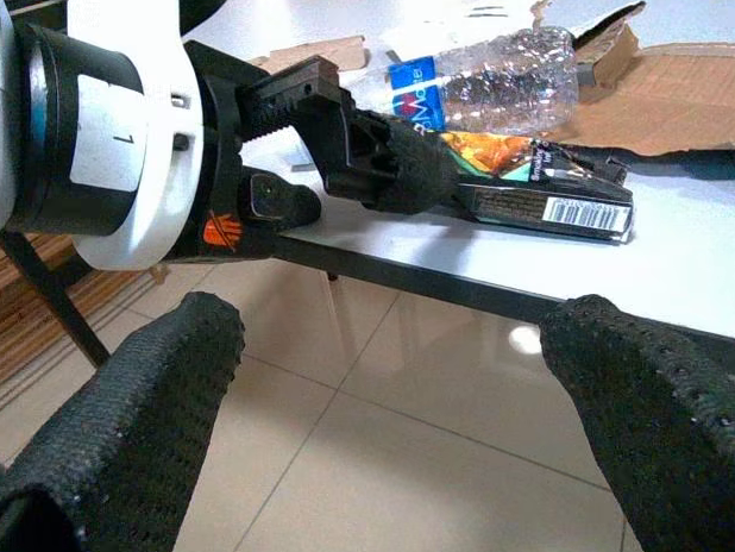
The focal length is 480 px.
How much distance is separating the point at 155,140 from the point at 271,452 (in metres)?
0.872

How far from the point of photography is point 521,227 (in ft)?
0.664

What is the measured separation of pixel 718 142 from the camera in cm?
20.7

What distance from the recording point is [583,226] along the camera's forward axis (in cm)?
19.1

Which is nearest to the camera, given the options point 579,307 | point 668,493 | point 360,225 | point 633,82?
point 668,493

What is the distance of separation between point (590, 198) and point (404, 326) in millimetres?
872

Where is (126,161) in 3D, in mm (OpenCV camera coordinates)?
(-59, -28, 115)

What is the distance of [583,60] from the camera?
271mm

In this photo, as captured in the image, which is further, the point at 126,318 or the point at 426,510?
the point at 126,318

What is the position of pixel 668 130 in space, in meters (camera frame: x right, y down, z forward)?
(0.144, -0.070, 0.228)

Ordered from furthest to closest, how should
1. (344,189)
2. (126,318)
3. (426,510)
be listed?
(126,318) → (426,510) → (344,189)

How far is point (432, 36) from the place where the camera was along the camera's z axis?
357 mm

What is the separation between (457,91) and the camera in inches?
9.11

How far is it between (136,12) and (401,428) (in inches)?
33.57

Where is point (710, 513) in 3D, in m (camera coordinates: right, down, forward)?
(0.042, 0.029, 0.060)

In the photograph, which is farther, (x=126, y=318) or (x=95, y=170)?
(x=126, y=318)

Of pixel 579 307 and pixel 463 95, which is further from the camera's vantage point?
pixel 463 95

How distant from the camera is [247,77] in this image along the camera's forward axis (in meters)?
0.156

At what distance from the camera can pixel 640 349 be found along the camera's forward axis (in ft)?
0.240

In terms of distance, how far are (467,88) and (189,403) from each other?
0.205 meters

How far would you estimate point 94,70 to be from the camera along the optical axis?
111mm

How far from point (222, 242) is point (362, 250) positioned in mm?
77

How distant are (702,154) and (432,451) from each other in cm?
73.3
